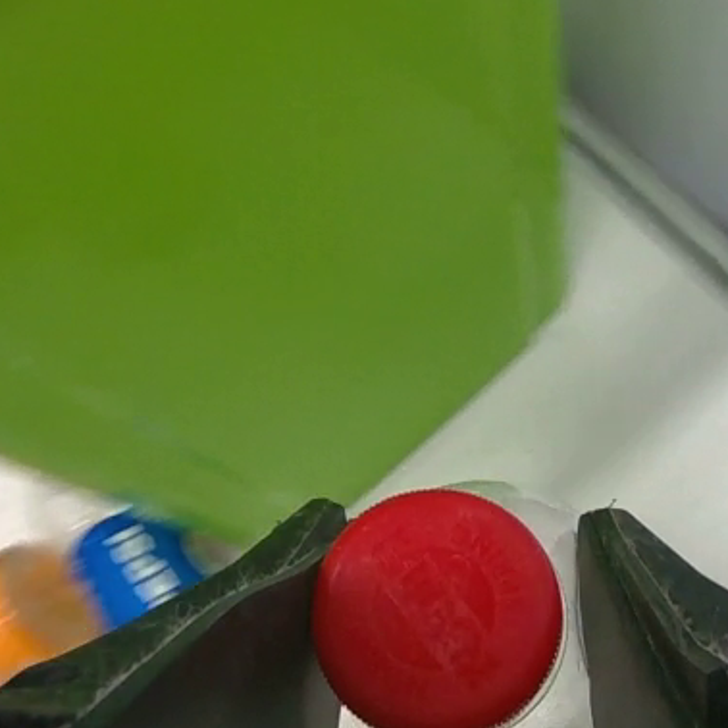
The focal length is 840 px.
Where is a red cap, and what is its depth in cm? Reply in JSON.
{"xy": [438, 623], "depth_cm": 9.7}
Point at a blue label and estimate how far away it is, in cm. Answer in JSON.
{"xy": [131, 565], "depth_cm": 38.7}
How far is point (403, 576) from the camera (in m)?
0.100
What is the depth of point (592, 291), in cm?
46.1
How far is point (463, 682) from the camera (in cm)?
9.5
